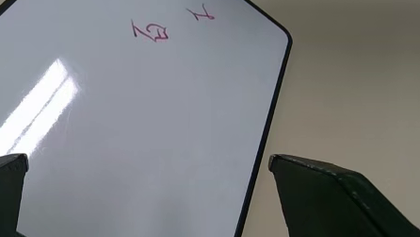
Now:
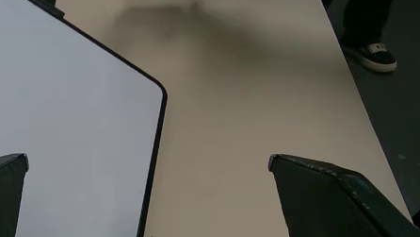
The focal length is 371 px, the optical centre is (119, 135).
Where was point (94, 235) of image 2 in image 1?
[233, 157]
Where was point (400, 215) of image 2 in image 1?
on the gripper
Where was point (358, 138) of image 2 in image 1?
out of view
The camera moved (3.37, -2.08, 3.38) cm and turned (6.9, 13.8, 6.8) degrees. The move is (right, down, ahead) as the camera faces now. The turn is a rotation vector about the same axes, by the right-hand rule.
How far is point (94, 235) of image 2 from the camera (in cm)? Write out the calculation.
Match in image 1: (233, 157)
Lens distortion: small
Corrected for the turn = (233, 157) rotated by (-6.9, -13.8, -6.8) degrees = (145, 192)
Disparity in x = 145 - 94 = 51 px
Pixels from centre = 145 - 119 = 26 px
Depth = (focal length · move right - pixels from centre · move ahead) / disparity = (371 · 3.37 - 26 · 3.38) / 51 = (1250.27 - 87.88) / 51 = 1162.39 / 51 = 22.8 cm
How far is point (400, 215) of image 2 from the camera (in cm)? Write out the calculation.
Match in image 1: it moves with the camera, so can't triangulate
Estimated depth ≈ 6.5 cm
